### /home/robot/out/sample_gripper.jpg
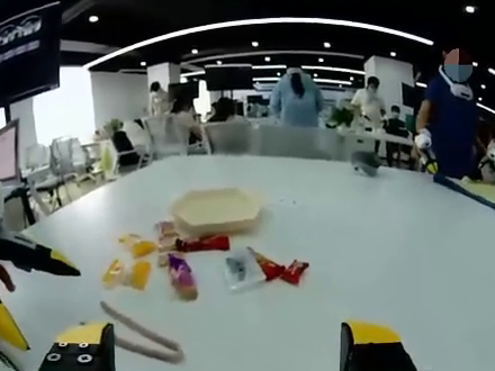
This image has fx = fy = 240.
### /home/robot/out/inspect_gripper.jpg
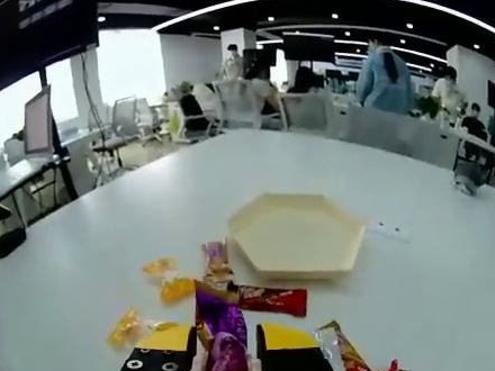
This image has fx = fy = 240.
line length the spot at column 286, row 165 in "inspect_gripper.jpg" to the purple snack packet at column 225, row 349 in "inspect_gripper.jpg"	0.60 m
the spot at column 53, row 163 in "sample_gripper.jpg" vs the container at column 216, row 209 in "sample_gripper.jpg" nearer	the container at column 216, row 209 in "sample_gripper.jpg"
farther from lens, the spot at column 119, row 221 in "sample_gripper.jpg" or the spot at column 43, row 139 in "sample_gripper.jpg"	the spot at column 43, row 139 in "sample_gripper.jpg"
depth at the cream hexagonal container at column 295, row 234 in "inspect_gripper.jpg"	0.36 m
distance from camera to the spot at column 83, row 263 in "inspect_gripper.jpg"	0.31 m
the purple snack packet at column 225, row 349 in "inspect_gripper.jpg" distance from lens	0.09 m
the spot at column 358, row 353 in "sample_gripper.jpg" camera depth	0.07 m
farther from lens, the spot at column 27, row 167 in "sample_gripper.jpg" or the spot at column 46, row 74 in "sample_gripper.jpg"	the spot at column 27, row 167 in "sample_gripper.jpg"
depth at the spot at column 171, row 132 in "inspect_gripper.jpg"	3.87 m
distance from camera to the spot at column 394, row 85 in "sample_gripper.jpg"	4.38 m
